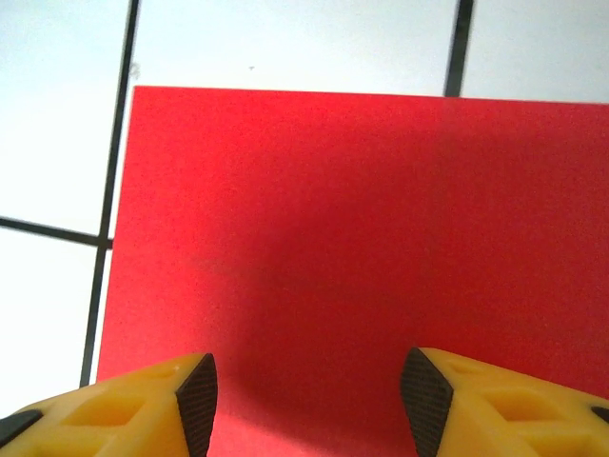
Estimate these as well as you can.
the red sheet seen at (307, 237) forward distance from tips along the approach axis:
2.2 cm
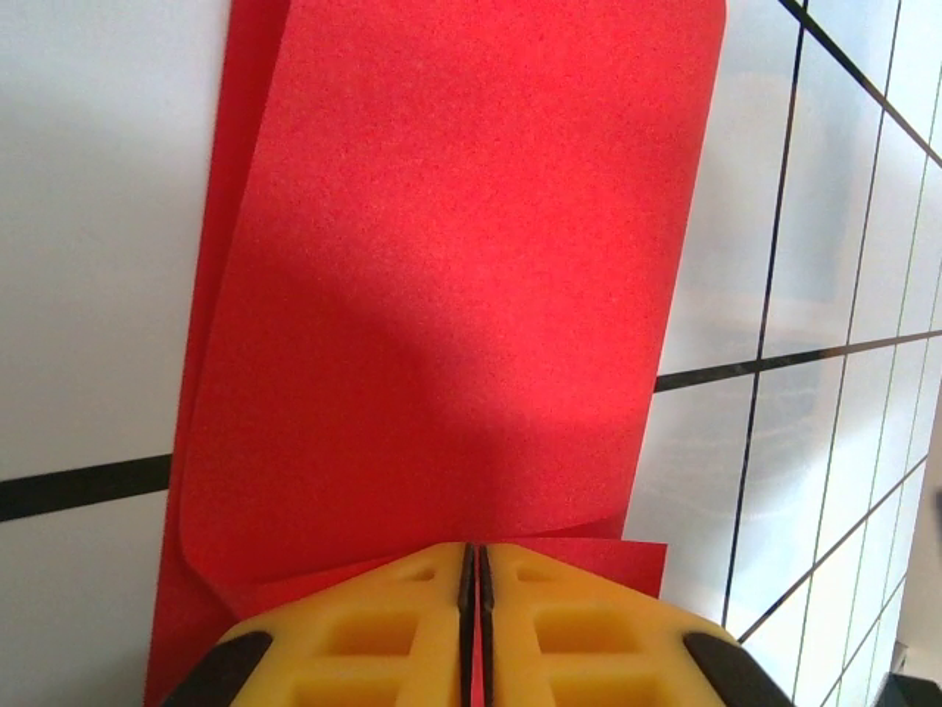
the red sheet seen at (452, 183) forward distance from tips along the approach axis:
1.6 cm
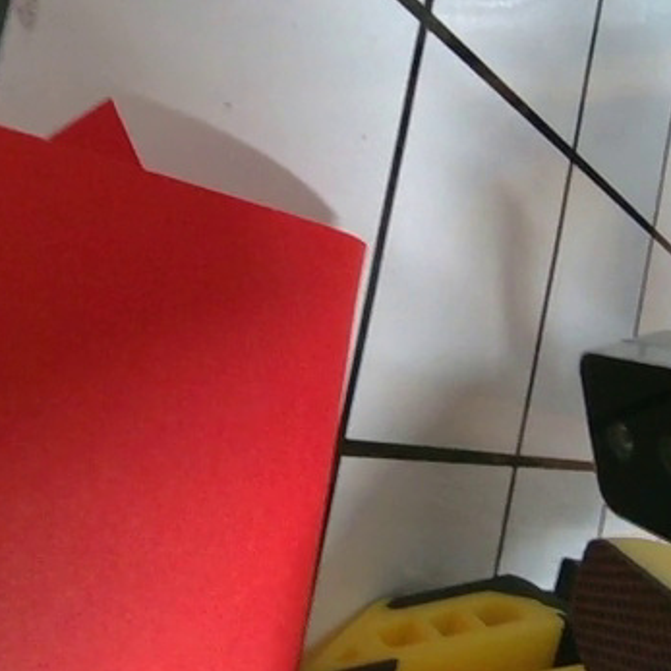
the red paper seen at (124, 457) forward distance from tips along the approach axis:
1.4 cm
